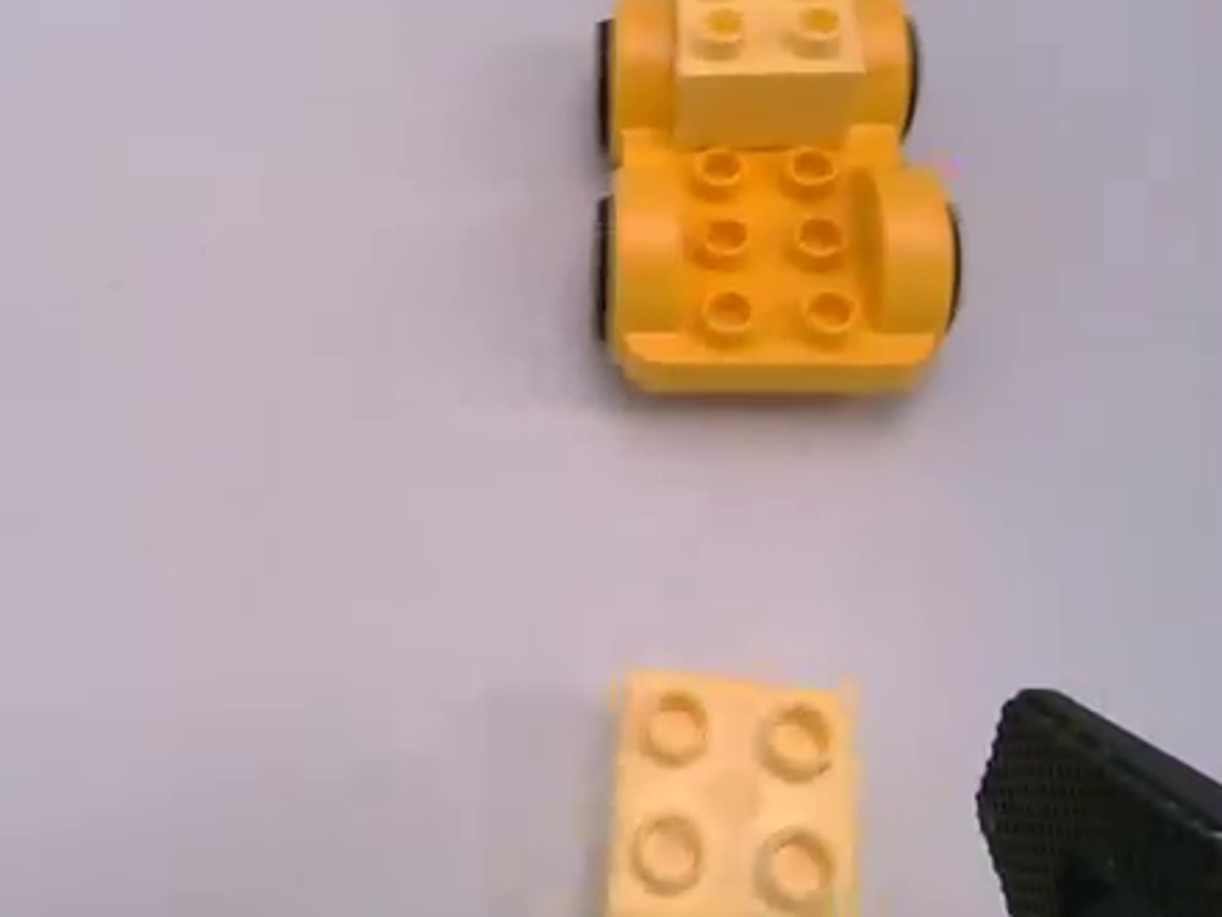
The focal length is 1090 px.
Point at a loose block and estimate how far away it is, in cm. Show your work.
Location: (731, 840)
Edges: (606, 846), (859, 846)
Span in pixels = 859 - 606 = 253 px
Actual span ≈ 3.2 cm
Distance from the camera = focal length · actual span / span in pixels = 1090 · 3.2 / 253 = 13.8 cm
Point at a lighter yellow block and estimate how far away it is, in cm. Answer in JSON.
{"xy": [765, 54], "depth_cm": 19.0}
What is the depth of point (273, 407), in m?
0.209
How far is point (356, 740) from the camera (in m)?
0.174
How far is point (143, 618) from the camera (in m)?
0.188
